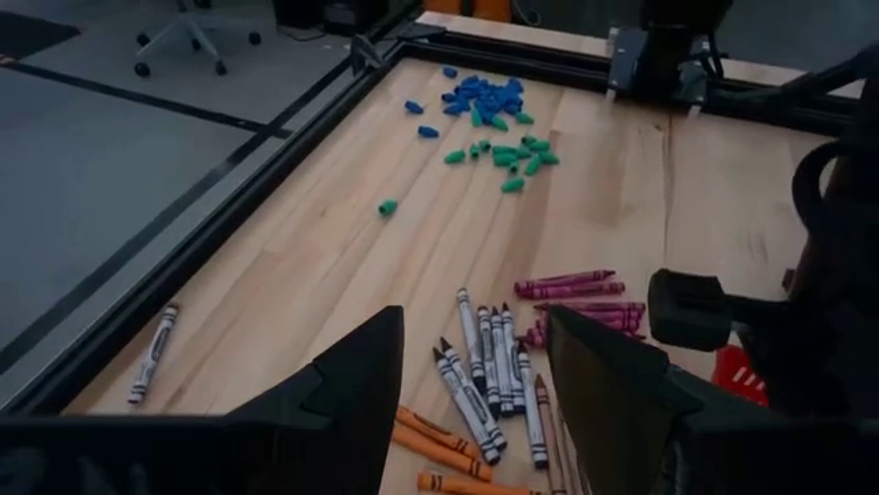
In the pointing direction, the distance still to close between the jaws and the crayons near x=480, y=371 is 0.177 meters.
